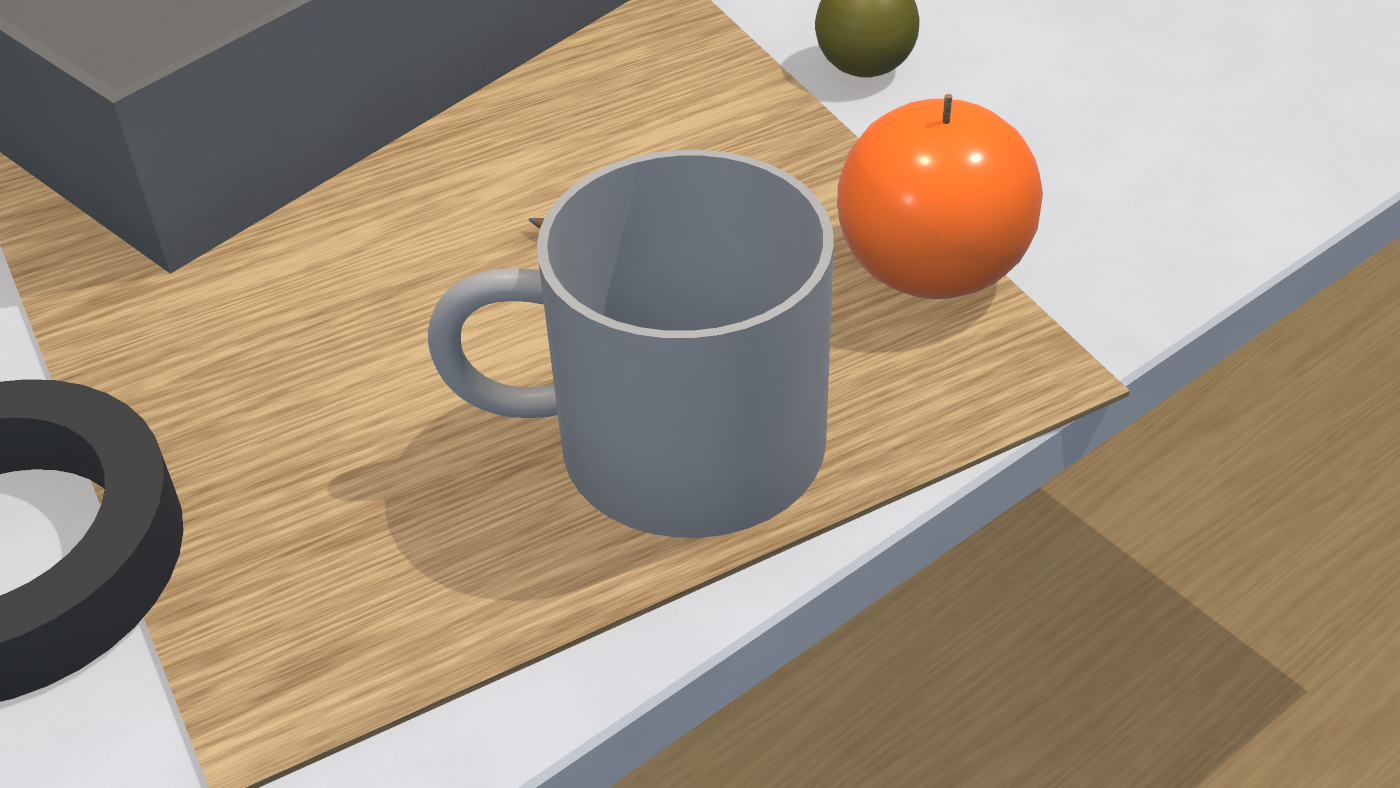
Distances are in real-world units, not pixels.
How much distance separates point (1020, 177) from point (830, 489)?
12.3 centimetres

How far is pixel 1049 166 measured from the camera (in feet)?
2.092

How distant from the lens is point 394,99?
647mm

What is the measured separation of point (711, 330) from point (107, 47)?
39.0cm

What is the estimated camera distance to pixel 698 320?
553mm

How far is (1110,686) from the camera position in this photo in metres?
1.381

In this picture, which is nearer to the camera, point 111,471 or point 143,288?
point 111,471

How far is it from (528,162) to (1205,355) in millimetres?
266

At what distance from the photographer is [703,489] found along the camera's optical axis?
1.604ft

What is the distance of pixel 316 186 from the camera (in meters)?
0.637

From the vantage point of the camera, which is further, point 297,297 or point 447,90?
point 447,90

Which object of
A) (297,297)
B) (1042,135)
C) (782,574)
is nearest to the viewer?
(782,574)

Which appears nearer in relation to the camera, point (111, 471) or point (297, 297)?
point (111, 471)

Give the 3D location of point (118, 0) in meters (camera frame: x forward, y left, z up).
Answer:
(0.735, 0.261, 0.177)

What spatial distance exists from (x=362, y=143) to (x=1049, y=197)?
0.268 meters

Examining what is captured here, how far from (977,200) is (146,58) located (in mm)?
375

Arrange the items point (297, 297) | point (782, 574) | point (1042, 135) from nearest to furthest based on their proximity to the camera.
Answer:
point (782, 574), point (297, 297), point (1042, 135)

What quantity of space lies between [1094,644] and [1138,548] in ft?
0.397

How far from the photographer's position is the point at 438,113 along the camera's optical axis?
0.670 m

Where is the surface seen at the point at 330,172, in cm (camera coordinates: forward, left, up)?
(63.9, 14.4, 8.6)

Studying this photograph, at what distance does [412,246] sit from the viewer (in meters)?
0.609

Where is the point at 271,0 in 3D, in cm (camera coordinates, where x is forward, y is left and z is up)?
(73.1, 19.1, 17.6)

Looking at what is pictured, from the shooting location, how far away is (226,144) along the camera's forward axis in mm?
594
